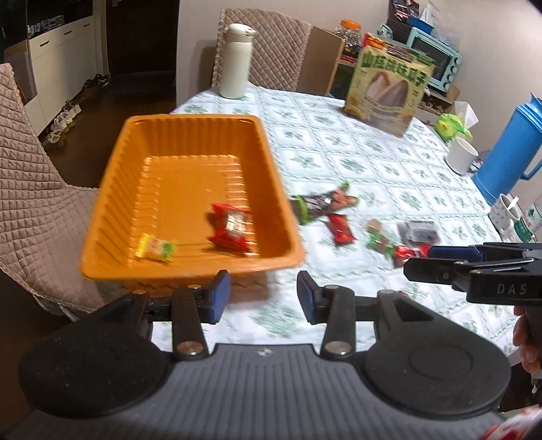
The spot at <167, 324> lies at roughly 0.23 m from the camera.
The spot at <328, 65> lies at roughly 1.00 m from the camera.
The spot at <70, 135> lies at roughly 1.53 m from the camera.
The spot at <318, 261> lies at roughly 0.31 m from the camera.
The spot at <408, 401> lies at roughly 0.04 m from the camera.
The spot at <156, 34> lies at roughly 2.06 m from the camera.
